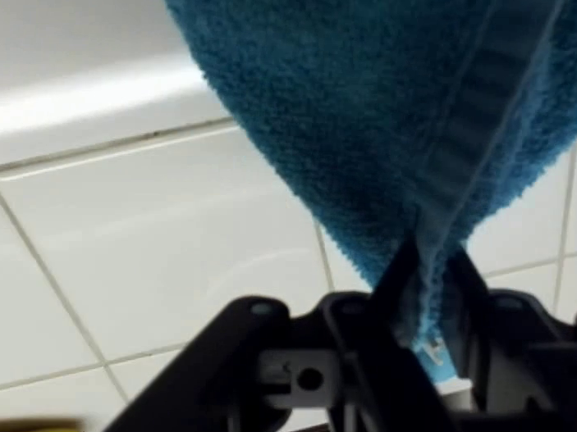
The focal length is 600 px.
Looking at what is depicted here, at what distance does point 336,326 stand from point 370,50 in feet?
0.25

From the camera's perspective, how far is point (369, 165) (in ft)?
0.52

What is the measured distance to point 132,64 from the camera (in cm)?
20.0

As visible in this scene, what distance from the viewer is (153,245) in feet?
0.82

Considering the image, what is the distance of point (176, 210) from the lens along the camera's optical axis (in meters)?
0.24

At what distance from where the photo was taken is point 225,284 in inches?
10.56

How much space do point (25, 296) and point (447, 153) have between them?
19.1 centimetres

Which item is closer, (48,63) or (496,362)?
(496,362)

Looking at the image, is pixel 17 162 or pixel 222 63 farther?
pixel 17 162

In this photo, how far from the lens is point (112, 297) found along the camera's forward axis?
0.27 metres

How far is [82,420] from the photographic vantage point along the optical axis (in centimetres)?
31.5

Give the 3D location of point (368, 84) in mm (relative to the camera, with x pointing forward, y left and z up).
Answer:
(156, -21, 35)

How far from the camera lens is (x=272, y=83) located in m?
0.16

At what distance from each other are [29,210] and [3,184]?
0.045 ft

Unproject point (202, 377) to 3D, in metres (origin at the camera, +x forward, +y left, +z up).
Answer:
(0.103, 0.015, -0.027)

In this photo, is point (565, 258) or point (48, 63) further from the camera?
point (565, 258)

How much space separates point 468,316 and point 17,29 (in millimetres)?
158

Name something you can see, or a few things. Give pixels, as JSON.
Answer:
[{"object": "light-blue tag", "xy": [439, 366]}]
